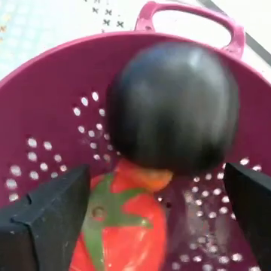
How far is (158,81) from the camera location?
9.6cm

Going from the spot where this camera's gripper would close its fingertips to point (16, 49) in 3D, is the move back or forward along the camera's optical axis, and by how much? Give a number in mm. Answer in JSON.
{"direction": "forward", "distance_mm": 232}

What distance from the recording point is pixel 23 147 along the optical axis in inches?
4.70

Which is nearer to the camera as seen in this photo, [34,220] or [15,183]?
[34,220]

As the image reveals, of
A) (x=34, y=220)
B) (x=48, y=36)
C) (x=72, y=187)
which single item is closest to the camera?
(x=34, y=220)

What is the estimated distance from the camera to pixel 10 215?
0.209 feet

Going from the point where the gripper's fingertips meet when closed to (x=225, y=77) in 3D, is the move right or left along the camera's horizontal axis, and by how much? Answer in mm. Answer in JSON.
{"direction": "right", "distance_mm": 24}

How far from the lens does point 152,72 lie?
98mm

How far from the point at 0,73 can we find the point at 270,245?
1.159 feet

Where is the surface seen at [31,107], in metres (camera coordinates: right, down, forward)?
(-0.048, -0.013, 0.115)

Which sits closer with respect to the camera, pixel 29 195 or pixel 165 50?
pixel 29 195

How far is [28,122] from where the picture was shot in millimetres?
117

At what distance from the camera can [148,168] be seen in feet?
0.35

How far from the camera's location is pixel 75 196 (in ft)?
0.29

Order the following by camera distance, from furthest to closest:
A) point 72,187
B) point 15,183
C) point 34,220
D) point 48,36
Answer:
point 48,36, point 15,183, point 72,187, point 34,220

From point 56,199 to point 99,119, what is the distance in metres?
0.07

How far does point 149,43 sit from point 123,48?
0.01m

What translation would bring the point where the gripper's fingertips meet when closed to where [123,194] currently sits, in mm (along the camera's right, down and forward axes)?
(-18, 9, 5)

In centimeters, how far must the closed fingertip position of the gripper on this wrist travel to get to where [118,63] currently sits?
5.9

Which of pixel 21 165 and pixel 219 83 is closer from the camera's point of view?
pixel 219 83

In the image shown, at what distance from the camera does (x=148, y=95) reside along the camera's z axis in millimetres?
97

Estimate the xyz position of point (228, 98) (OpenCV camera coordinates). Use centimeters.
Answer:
(3.7, -1.5, 9.8)

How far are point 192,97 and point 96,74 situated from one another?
53 mm

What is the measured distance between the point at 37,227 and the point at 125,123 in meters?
0.05

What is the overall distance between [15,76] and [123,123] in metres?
0.05

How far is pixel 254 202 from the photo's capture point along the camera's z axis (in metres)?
0.08

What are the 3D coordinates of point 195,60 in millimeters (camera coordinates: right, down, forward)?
(24, -30, 97)
